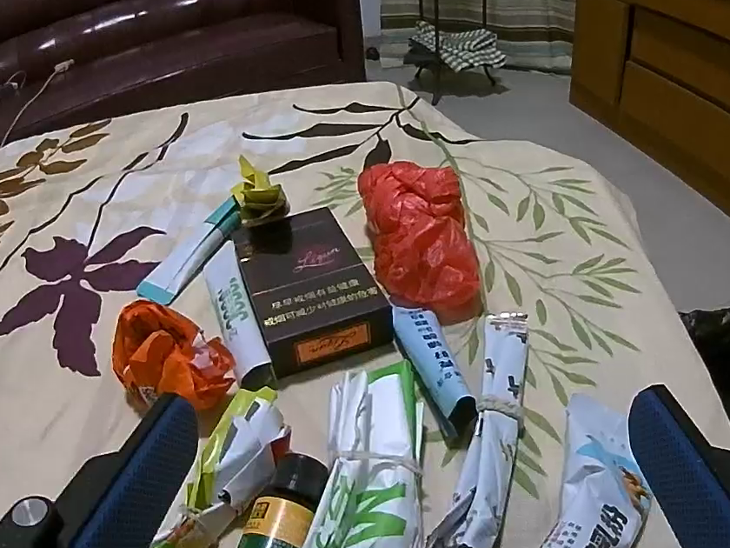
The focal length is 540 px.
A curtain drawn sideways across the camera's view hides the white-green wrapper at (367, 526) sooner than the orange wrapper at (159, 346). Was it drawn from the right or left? Right
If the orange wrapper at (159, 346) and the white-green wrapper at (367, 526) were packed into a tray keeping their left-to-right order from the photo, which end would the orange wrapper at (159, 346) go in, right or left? Left
